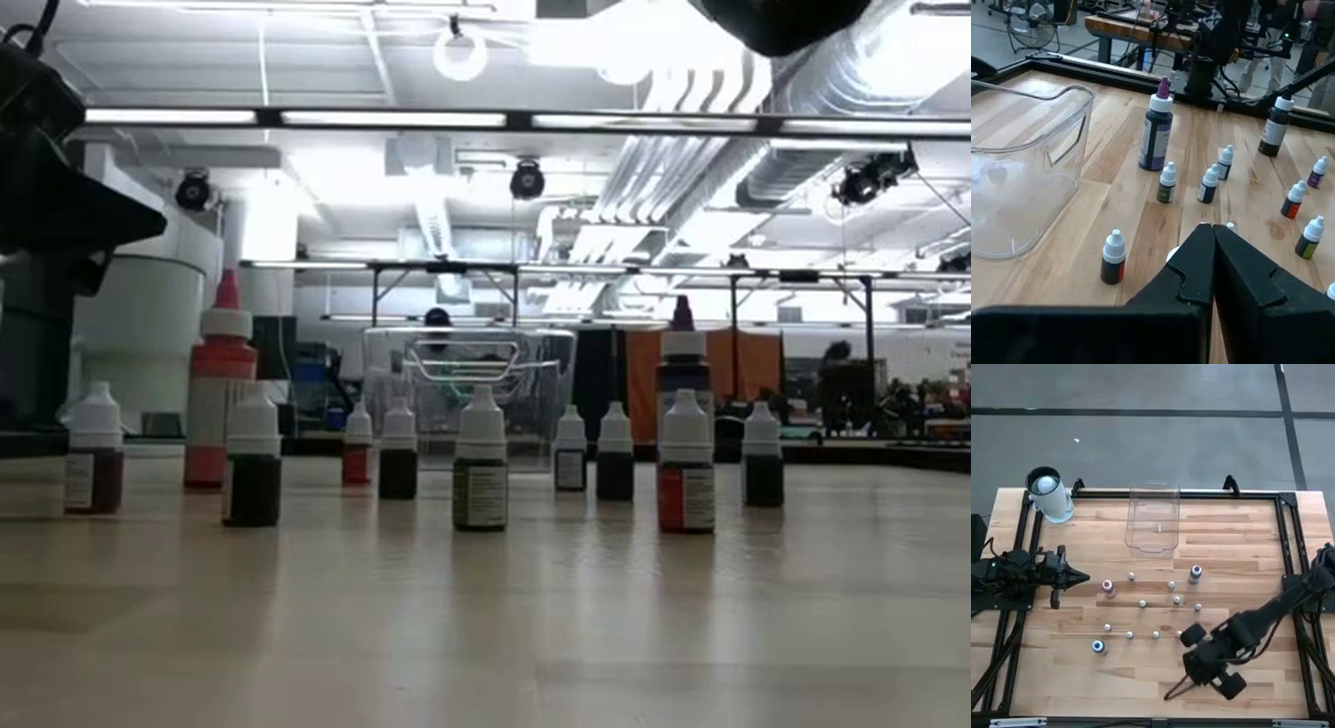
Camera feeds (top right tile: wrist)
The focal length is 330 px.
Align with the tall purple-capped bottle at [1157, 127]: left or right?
left
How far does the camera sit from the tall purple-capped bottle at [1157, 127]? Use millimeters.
402 mm
